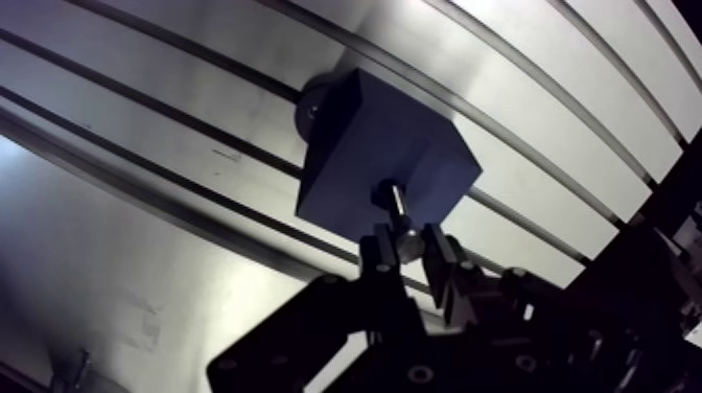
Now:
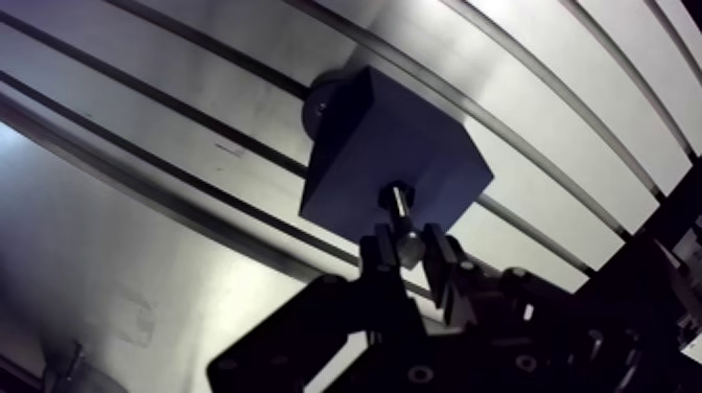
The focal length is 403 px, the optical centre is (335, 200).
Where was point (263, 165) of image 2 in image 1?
[260, 168]
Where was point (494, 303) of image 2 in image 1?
on the gripper
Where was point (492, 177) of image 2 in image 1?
[481, 170]
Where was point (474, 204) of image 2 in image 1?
[465, 197]
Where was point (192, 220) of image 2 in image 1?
[192, 224]
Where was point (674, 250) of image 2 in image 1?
[674, 237]
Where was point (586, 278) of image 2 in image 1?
[582, 268]
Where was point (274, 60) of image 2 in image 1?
[265, 65]
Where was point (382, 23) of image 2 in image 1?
[369, 26]
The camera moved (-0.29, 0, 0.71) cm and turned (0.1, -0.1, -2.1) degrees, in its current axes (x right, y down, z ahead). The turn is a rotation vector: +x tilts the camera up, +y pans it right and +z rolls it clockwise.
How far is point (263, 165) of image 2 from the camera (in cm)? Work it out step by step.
In image 1: (260, 168)
Lens distortion: small
Corrected for the turn = (260, 168) rotated by (-0.1, 0.1, 2.1) degrees = (262, 166)
Disparity in x = 262 - 263 = -1 px, too small to triangulate
Estimated depth ≈ 27.5 cm
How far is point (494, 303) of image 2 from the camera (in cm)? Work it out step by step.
In image 1: it moves with the camera, so can't triangulate
Estimated depth ≈ 10.6 cm
